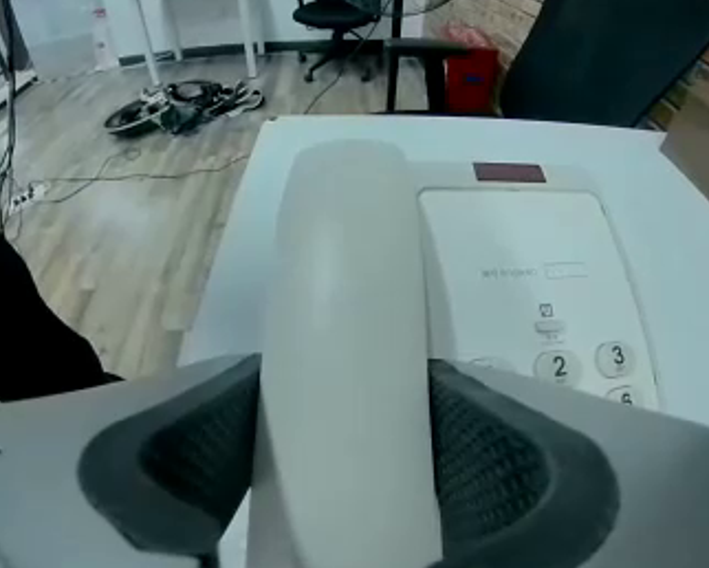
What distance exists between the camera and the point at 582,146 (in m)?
0.305

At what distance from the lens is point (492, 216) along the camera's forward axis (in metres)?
0.156

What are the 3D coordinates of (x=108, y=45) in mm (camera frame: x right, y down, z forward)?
(-2246, -2018, 2080)

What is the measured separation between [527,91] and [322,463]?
984mm

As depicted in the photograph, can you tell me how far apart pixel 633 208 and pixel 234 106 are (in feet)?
6.493

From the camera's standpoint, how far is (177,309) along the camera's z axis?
102.4cm

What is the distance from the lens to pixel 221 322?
19.8 centimetres

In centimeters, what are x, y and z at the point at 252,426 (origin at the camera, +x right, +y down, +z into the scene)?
(-2.9, 4.2, 9.5)

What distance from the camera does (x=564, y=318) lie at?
5.43 inches

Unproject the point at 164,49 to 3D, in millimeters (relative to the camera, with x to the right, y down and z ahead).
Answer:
(-1635, -1895, 2124)

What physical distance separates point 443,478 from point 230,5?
296.3 centimetres

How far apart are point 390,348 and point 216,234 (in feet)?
4.055

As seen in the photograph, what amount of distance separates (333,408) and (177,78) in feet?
9.190

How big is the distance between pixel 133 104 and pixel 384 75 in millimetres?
1670

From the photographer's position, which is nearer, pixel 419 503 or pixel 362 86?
pixel 419 503

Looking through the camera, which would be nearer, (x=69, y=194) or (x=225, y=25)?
(x=69, y=194)

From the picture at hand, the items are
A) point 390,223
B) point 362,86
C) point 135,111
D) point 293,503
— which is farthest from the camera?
point 362,86

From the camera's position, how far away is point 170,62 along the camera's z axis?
7.145ft

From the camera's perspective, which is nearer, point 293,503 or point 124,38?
point 293,503

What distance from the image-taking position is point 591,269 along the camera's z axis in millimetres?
146

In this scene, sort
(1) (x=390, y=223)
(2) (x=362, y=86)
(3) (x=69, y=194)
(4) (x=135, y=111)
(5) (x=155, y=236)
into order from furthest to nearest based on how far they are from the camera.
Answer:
(2) (x=362, y=86)
(4) (x=135, y=111)
(3) (x=69, y=194)
(5) (x=155, y=236)
(1) (x=390, y=223)

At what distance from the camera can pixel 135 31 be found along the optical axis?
200.8cm

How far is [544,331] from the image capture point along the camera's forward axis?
0.447ft
